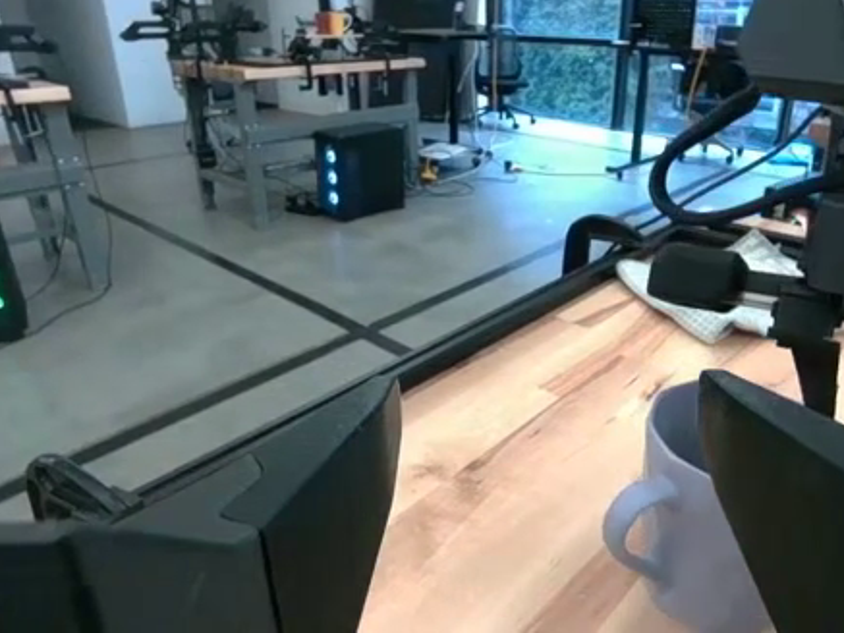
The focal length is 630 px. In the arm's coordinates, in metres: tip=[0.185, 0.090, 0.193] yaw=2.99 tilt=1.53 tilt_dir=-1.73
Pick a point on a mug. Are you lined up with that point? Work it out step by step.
Mug: at (690, 566)
Going straight down, the gripper lands: below the picture
Gap right in the picture ≈ 0.093 m
Gap up in the picture ≈ 0.126 m
Picture right, in the arm's axes = (cos(yaw), sin(yaw)) = (cos(2.99), sin(2.99)) = (-0.989, 0.151)
Picture up, in the arm's axes = (-sin(yaw), cos(yaw)) = (-0.151, -0.989)
Move = gap right × picture right + gap up × picture up = 0.093 × (-0.989, 0.151) + 0.126 × (-0.151, -0.989) = (-0.111, -0.111) m
Goal = tip + move = (0.185, 0.090) + (-0.111, -0.111) = (0.074, -0.021) m
Length of the move = √((-0.111)² + (-0.111)²) = 0.157 m
Lined up (within 0.02 m)? 0.157 ≥ 0.02, so no
